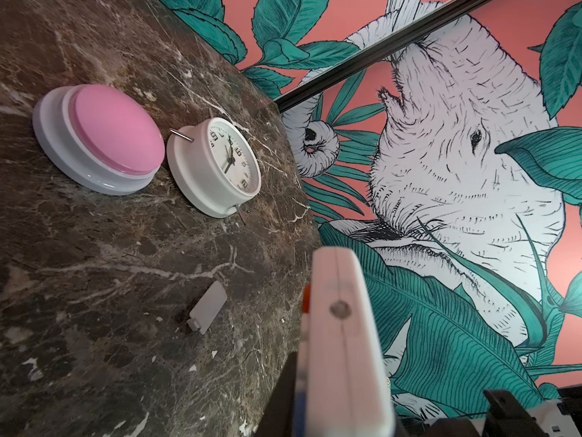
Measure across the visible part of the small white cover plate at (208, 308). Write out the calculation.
True size ≈ 6.0 cm
Opposite edges: (192, 330), (222, 284)
Apparent size = √((222 − 192)² + (330 − 284)²) = 55 px
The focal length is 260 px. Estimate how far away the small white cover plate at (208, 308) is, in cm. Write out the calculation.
Depth = focal length × true size / apparent size = 260 × 6.0 / 55 = 28.4 cm
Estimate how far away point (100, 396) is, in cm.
17.1
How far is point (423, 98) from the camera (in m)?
0.712
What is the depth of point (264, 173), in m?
0.516
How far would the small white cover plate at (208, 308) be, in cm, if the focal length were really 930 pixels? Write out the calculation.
Depth = focal length × true size / apparent size = 930 × 6.0 / 55 = 101.5 cm
